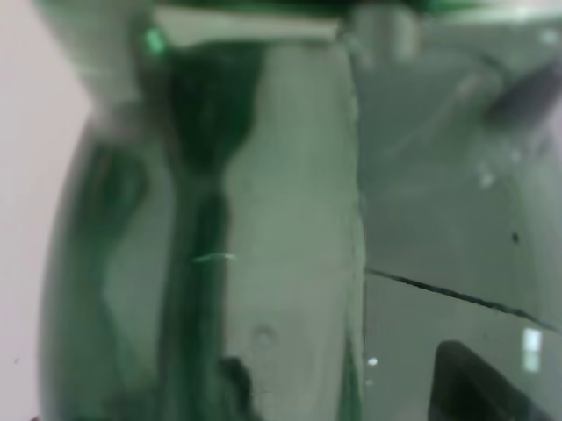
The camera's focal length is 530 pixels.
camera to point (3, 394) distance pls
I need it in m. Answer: About 0.204 m from the camera.
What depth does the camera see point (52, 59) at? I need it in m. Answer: It's roughly 0.190 m from the lens.
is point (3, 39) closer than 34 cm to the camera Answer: Yes
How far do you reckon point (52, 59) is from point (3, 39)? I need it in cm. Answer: Roughly 1.9 cm.
